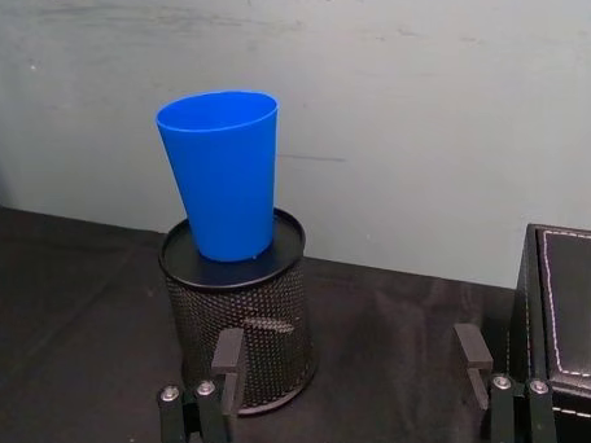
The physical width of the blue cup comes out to 5.1 centimeters.
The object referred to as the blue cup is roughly 9.4 centimeters long.
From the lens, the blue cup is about 23.6 centimeters away.
